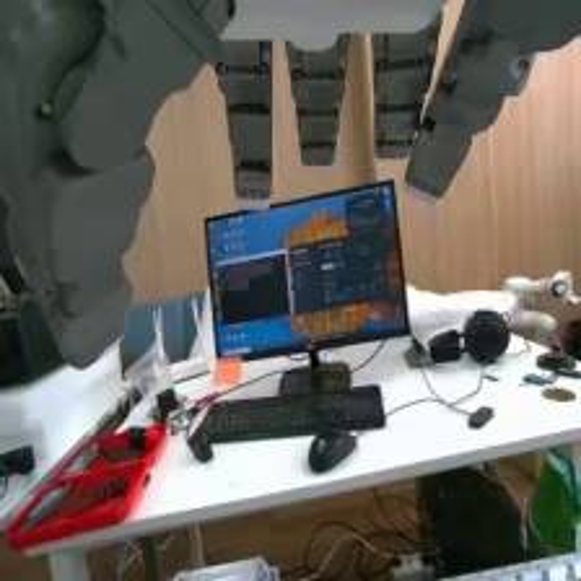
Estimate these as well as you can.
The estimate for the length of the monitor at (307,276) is 543 mm.
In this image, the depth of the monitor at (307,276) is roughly 996 mm.
